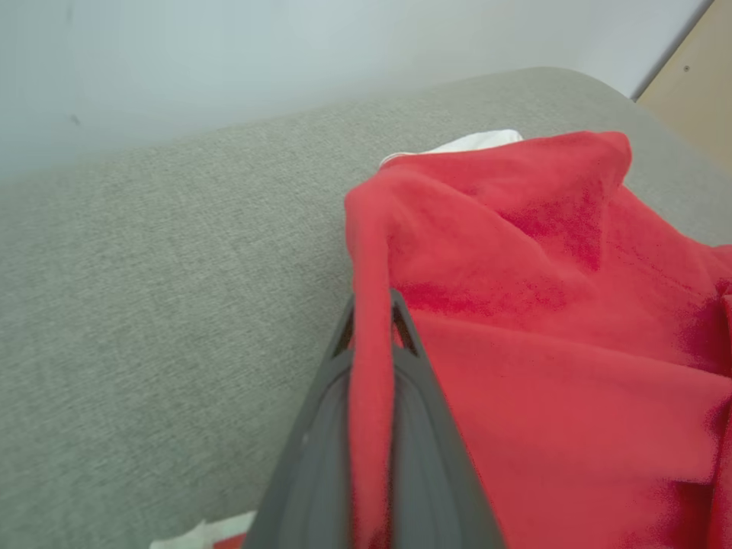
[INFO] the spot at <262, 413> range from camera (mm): 138
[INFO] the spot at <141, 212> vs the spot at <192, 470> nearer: spot at <192, 470>
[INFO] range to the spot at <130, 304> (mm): 151
